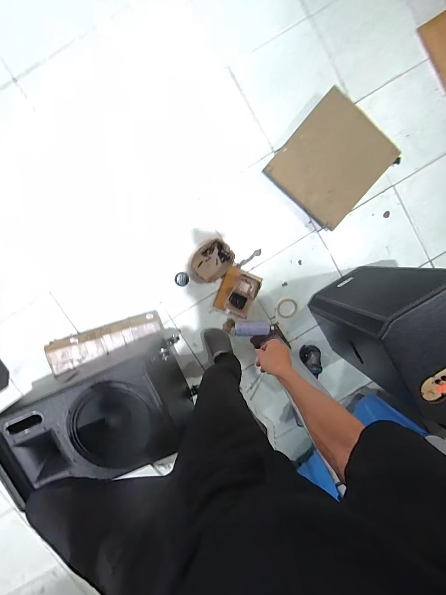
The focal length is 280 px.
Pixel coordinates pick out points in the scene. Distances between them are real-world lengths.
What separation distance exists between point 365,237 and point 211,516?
121.9cm

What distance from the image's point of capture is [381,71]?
3.845ft

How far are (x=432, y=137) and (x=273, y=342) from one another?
1.194m

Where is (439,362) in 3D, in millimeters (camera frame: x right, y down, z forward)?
(605, 182, 777)

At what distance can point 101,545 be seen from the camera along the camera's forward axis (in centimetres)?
49.9

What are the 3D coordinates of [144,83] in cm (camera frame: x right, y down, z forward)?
(-34.4, -93.7, 122.3)

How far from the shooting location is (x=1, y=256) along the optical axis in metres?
1.228

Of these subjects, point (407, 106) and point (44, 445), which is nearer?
point (44, 445)

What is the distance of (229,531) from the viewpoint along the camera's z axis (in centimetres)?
44.9

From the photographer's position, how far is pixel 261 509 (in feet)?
1.468

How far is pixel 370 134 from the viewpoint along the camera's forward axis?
1073 mm

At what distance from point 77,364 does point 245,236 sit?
0.916 metres

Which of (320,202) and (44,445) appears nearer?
(44,445)

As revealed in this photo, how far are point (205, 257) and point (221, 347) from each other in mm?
421

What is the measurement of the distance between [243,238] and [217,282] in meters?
0.231

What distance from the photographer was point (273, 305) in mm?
1314

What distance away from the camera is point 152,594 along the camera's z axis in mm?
418

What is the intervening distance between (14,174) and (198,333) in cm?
105.8

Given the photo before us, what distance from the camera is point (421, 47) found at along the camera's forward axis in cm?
115.1

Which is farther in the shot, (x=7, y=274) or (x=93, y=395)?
(x=7, y=274)

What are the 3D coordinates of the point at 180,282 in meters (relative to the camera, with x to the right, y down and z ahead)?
(-0.193, -0.066, 1.264)
